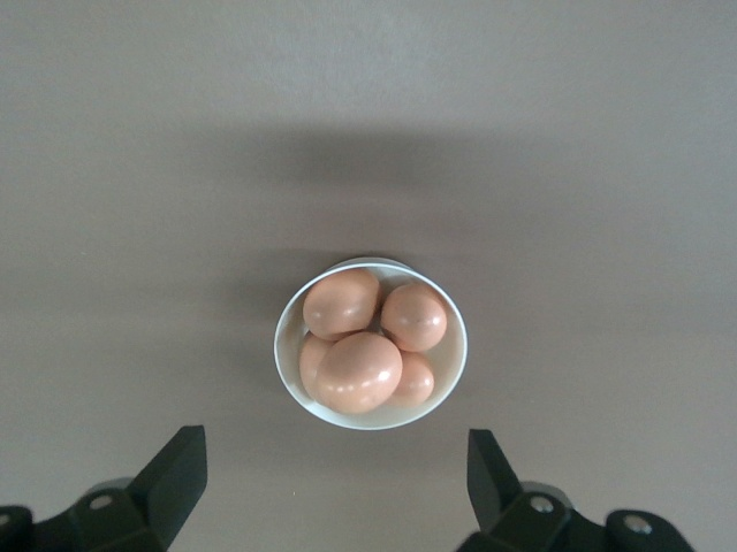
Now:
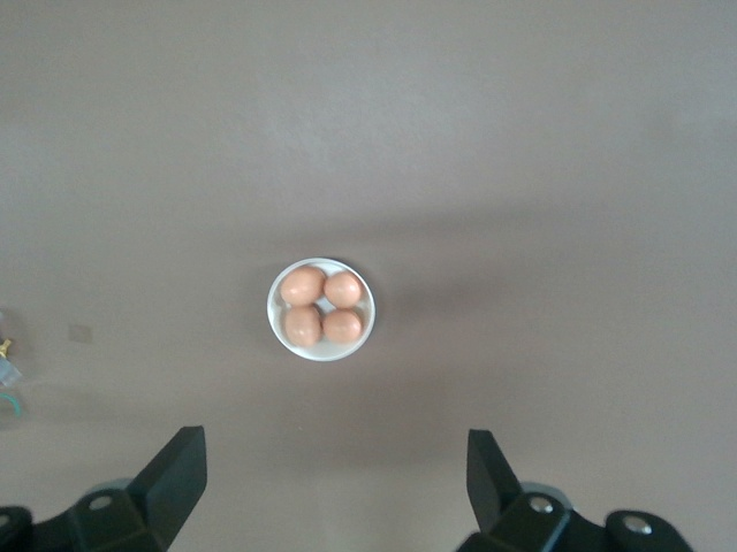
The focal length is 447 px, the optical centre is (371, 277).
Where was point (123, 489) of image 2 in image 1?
on the gripper
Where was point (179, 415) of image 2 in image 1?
[100, 459]
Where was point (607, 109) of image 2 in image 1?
out of view
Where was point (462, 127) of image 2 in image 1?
[691, 49]
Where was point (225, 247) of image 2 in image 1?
[203, 206]
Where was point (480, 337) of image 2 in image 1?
[601, 406]
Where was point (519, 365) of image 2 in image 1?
[644, 450]
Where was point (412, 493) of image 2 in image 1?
out of view
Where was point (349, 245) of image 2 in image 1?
[430, 235]
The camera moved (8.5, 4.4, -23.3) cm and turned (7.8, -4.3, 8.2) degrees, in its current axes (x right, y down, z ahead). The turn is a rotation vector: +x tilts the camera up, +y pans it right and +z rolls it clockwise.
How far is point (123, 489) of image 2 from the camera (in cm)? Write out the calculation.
Match in image 1: it moves with the camera, so can't triangulate
Estimated depth ≈ 11.2 cm
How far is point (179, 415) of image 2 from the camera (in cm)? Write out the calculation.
Match in image 1: (100, 459)
Lens distortion: small
Corrected for the turn = (100, 459) rotated by (-7.8, 4.3, -8.2) degrees = (160, 562)
Shift in y = 562 - 415 = 147 px
Pixels from centre = 562 - 277 = 285 px
Depth = (focal length · move down - pixels from centre · move ahead) / shift = (447 · 4.4 - 285 · (-23.3)) / 147 = (1966.8 - (-6640.5)) / 147 = 8607.3 / 147 = 58.6 cm
